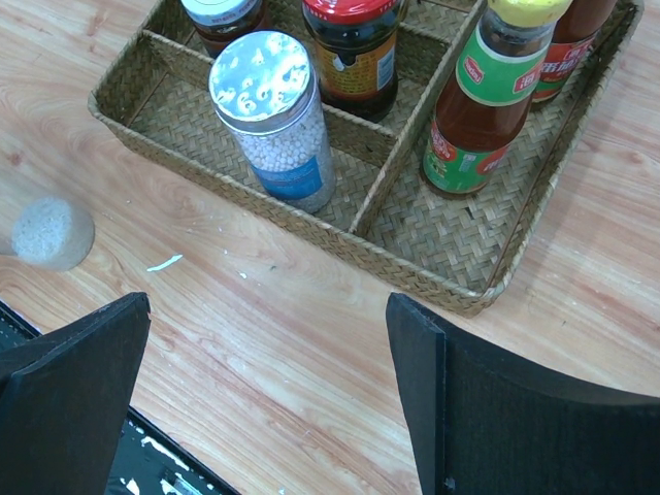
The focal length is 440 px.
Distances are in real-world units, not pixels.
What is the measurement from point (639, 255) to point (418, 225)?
0.156m

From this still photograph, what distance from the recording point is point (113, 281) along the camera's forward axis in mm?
371

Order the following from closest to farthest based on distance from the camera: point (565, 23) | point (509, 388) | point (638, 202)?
point (509, 388)
point (565, 23)
point (638, 202)

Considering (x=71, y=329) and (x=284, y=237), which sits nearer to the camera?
(x=71, y=329)

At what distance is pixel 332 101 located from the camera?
357 millimetres

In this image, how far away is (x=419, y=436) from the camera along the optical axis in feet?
0.389

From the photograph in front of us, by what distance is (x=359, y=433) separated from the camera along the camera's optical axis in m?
0.323

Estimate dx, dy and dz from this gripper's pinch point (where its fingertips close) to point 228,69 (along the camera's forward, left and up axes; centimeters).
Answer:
(8.7, 3.4, 11.5)

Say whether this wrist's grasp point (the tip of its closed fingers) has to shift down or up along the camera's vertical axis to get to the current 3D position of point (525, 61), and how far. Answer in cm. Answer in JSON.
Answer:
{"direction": "up", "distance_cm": 10.5}

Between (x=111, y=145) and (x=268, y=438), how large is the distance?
30.3 cm

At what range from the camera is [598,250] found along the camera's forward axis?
1.129ft

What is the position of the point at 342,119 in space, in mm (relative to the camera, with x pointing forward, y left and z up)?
(326, -9, 94)

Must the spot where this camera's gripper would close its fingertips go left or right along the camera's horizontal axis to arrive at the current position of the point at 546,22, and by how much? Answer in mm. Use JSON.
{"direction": "right", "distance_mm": 110}

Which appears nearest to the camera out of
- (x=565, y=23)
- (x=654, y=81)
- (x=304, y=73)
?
(x=304, y=73)

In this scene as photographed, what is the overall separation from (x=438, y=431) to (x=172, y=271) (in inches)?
12.23

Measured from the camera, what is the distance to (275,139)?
24.7 cm

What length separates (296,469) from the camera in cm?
32.0

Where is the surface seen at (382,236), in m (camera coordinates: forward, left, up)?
(0.359, -0.040, 0.009)

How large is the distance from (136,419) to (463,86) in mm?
332

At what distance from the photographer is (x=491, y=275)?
1.122 ft

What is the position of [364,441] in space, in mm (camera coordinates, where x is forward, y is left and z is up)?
(321, -24, -139)

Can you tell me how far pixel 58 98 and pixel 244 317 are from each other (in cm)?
30.9

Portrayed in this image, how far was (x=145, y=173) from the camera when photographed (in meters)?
0.396

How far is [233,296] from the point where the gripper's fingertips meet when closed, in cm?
21.9

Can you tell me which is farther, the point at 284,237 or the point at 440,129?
the point at 284,237

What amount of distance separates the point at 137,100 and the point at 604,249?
1.347 feet

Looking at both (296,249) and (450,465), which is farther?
(296,249)
